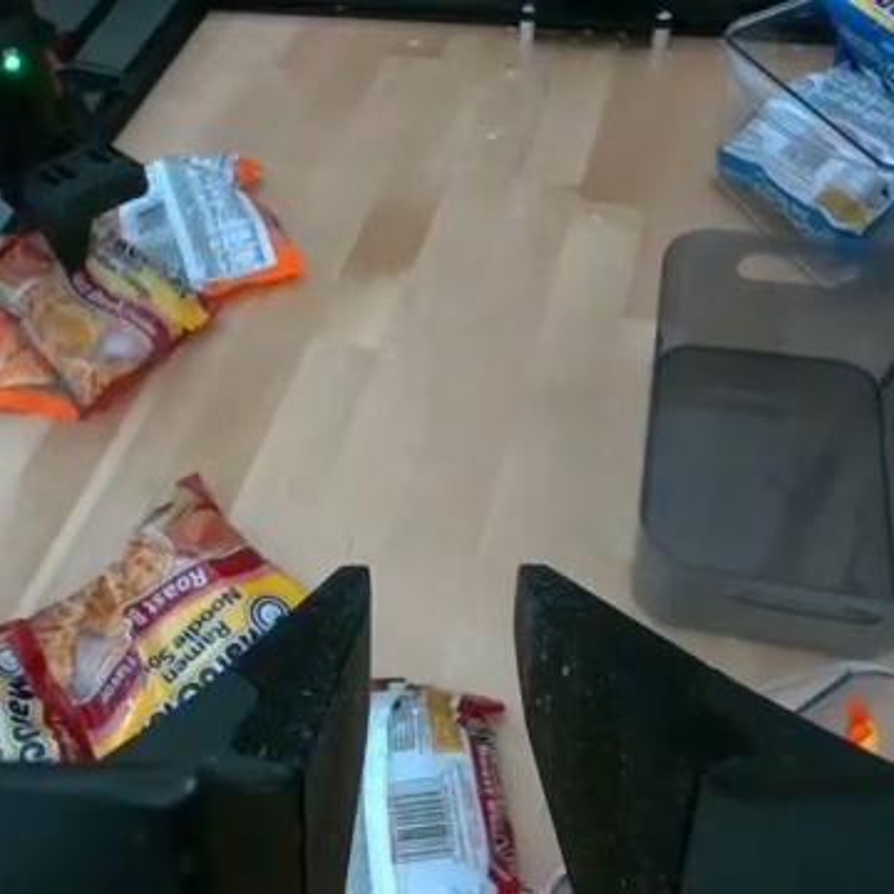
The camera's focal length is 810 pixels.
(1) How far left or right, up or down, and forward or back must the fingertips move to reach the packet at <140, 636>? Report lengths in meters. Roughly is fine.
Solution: left by 0.12, down by 0.15, forward by 0.23
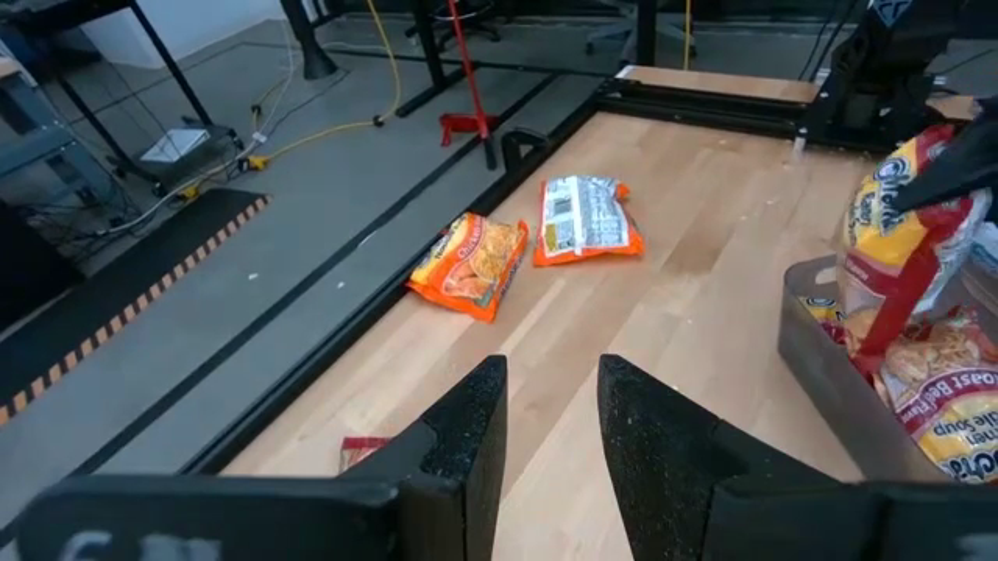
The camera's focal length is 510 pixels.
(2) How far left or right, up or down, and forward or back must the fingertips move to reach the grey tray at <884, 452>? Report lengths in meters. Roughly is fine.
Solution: right by 0.24, down by 0.16, forward by 0.18
